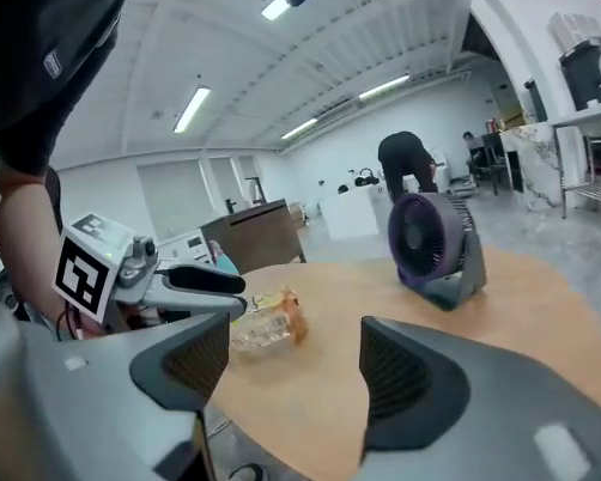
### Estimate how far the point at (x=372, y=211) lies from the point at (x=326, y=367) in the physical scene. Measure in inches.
83.6 in

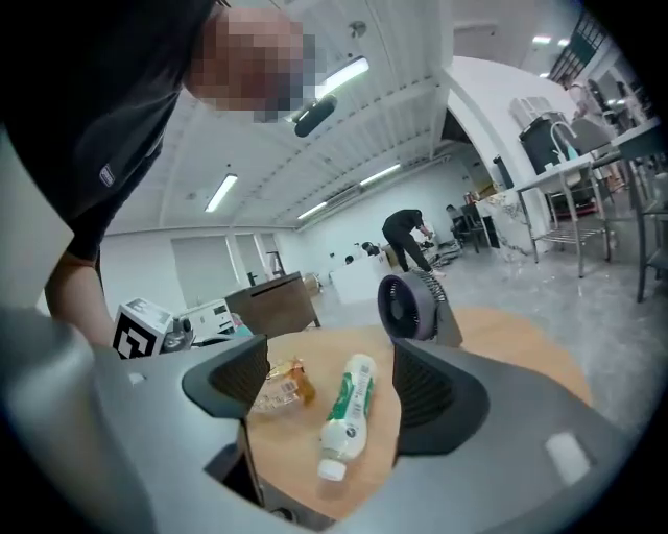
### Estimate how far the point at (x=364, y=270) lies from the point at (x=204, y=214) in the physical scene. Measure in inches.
150.7 in

